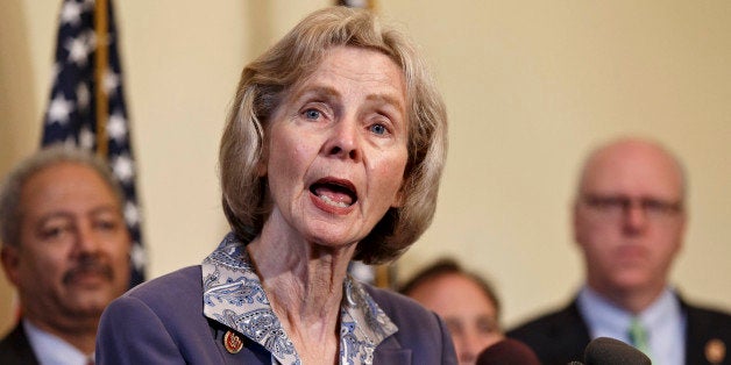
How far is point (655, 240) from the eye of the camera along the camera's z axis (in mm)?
5488

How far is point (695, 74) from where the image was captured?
631cm

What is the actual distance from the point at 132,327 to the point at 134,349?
0.15ft

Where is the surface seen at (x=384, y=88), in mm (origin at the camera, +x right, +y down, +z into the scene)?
(39, -189, 2389)

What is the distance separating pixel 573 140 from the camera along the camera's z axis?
237 inches

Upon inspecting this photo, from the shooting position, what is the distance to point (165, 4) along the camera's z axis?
16.5 ft

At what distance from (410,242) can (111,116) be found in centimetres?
228

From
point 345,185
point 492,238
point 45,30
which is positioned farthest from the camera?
point 492,238

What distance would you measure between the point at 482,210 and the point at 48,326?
2.37 metres

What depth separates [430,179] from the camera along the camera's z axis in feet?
8.45

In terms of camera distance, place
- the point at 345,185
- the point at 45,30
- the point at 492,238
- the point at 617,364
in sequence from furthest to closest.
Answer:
the point at 492,238, the point at 45,30, the point at 345,185, the point at 617,364

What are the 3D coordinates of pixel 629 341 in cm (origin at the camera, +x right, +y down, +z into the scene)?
(116, 70, 520)

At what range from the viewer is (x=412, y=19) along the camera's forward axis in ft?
18.5

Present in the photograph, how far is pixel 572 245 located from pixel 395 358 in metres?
3.58

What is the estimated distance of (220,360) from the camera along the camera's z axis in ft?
7.18

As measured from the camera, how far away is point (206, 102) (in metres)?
5.07

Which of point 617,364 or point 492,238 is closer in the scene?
point 617,364

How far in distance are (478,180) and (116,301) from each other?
3.82 meters

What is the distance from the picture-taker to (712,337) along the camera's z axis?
207 inches

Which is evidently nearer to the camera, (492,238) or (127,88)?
(127,88)

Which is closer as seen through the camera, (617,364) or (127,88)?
(617,364)

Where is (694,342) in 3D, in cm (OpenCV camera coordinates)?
(145, 71, 523)

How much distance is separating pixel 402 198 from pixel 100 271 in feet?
6.63
